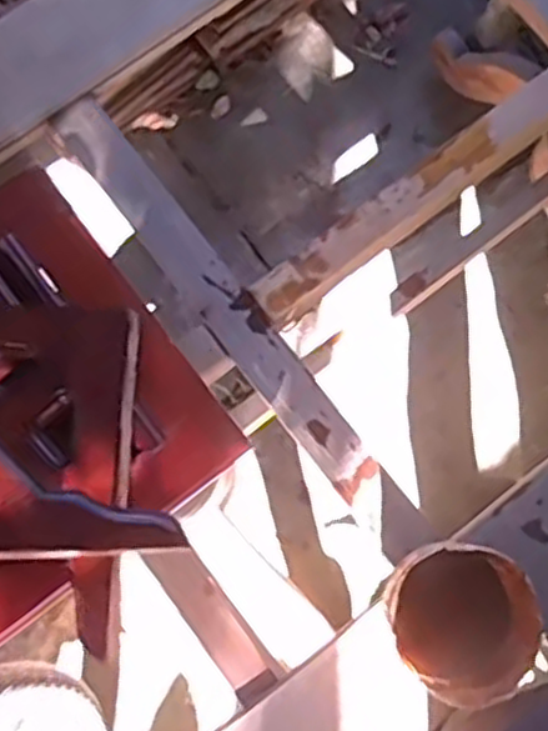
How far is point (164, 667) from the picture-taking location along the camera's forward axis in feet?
4.995

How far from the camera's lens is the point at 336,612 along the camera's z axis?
1509 mm

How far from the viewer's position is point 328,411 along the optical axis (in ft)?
2.675

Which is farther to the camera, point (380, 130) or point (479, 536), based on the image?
point (380, 130)

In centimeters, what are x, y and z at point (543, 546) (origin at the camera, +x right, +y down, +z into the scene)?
(24.7, 16.5, 76.9)

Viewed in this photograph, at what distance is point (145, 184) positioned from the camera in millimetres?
874

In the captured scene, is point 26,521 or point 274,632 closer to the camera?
point 26,521

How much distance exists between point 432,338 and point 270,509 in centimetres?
43.1

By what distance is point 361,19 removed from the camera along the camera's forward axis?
1717 millimetres

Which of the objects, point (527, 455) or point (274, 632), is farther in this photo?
point (527, 455)

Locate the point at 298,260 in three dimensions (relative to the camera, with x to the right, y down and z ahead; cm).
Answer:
(2.7, -10.3, 84.4)

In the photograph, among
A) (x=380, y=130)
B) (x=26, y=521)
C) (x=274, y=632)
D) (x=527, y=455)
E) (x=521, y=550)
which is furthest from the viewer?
(x=380, y=130)

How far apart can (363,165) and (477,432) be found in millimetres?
562

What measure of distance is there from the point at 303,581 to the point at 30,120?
0.933 m

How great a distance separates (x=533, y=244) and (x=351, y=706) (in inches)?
35.75

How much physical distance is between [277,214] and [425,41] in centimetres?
46.8

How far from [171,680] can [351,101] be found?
1125 mm

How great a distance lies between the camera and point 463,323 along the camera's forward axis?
159.2cm

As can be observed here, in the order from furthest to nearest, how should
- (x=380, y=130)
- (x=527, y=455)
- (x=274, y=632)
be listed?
(x=380, y=130) → (x=527, y=455) → (x=274, y=632)

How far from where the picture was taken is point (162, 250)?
870 mm

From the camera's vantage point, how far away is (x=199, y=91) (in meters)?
1.681

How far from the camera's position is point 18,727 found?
1.303 m

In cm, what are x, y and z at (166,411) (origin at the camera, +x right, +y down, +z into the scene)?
(-9.4, 4.2, 79.4)
